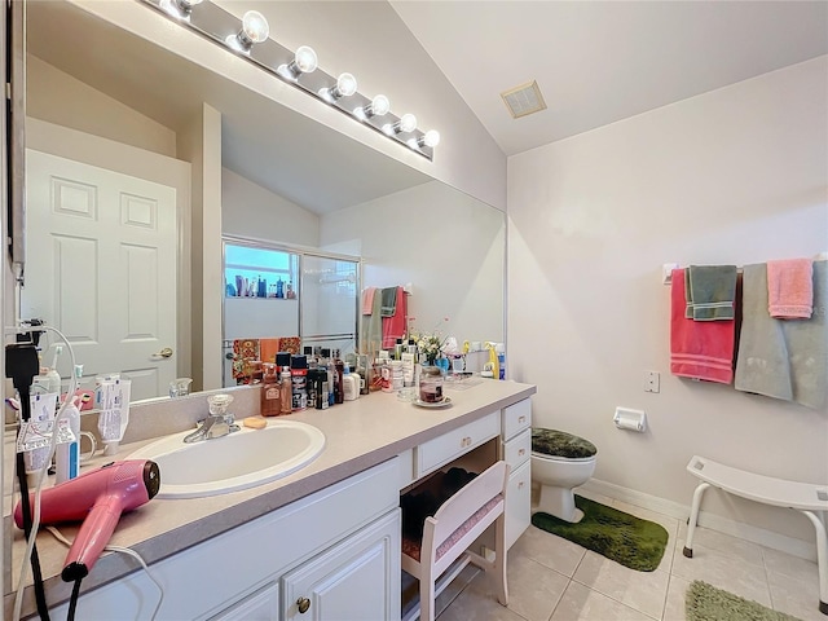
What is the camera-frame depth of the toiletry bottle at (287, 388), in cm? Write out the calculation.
Edges: (286, 367), (287, 414)
Physical size parallel to the image plane ≈ 16.9 cm
Apparent size = √((287 − 286)² + (414 − 367)²) = 47 px
Focal length ≈ 360 px
Depth = focal length × physical size ÷ apparent size = 360 × 16.9 ÷ 47 = 129.4 cm
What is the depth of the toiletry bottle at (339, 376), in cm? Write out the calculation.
Edges: (339, 350), (338, 403)
Physical size parallel to the image plane ≈ 21.7 cm
Apparent size = √((339 − 338)² + (403 − 350)²) = 53 px
Depth = focal length × physical size ÷ apparent size = 360 × 21.7 ÷ 53 = 147.4 cm
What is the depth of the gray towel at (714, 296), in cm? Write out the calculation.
Edges: (711, 265), (711, 321)
Physical size parallel to the image plane ≈ 27.9 cm
Apparent size = 321 − 265 = 56 px
Depth = focal length × physical size ÷ apparent size = 360 × 27.9 ÷ 56 = 179.4 cm
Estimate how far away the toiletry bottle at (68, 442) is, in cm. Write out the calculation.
Edges: (73, 396), (73, 478)
Physical size parallel to the image plane ≈ 17.4 cm
Apparent size = 478 − 396 = 82 px
Depth = focal length × physical size ÷ apparent size = 360 × 17.4 ÷ 82 = 76.4 cm
